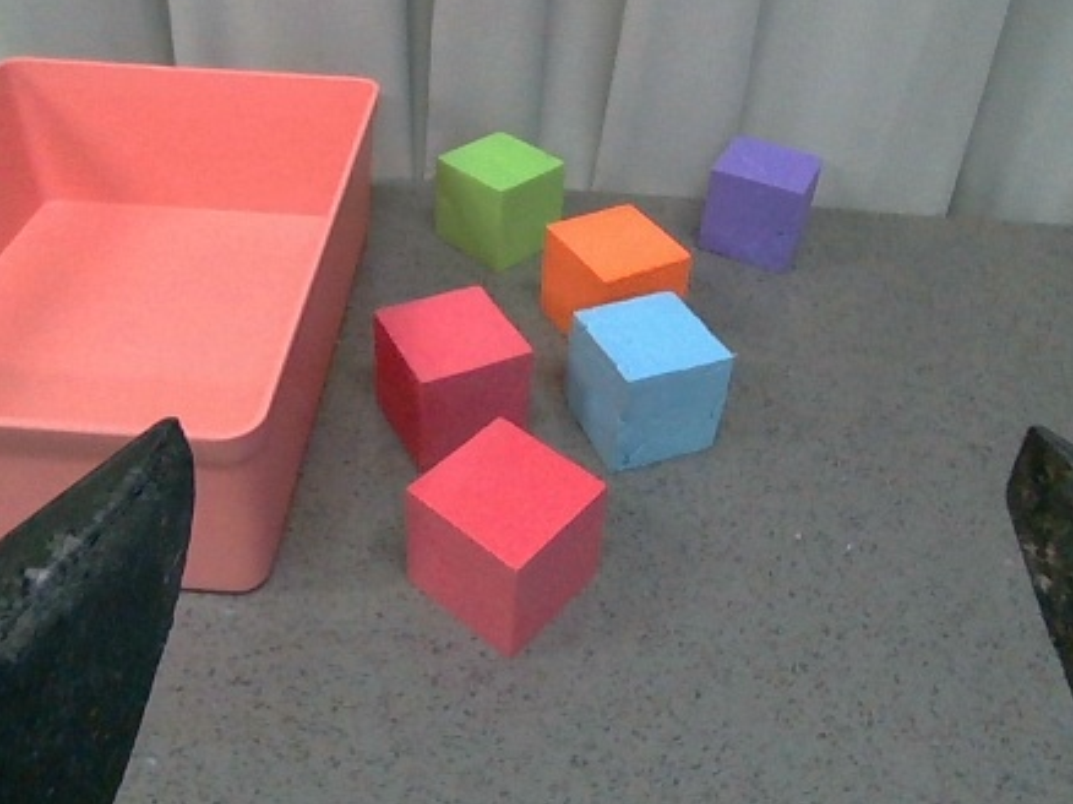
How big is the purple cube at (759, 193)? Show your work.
Physical span ≈ 8.1 cm
Opposite edges: (742, 260), (773, 144)
Span in pixels = √((773 − 742)² + (260 − 144)²) = 120 px
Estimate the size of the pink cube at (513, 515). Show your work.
Physical span ≈ 7.9 cm
Opposite edges: (443, 604), (561, 456)
Span in pixels = √((561 − 443)² + (604 − 456)²) = 189 px
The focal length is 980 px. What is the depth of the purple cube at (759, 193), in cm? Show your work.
Depth = focal length × physical span / span in pixels = 980 × 8.1 / 120 = 66.2 cm
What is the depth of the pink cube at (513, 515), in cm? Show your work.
Depth = focal length × physical span / span in pixels = 980 × 7.9 / 189 = 41.0 cm
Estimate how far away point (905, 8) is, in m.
0.643
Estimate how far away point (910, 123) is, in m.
0.693
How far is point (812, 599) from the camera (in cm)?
43.1
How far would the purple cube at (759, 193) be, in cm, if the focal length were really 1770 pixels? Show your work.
Depth = focal length × physical span / span in pixels = 1770 × 8.1 / 120 = 119.5 cm
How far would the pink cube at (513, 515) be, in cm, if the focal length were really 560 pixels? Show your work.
Depth = focal length × physical span / span in pixels = 560 × 7.9 / 189 = 23.4 cm
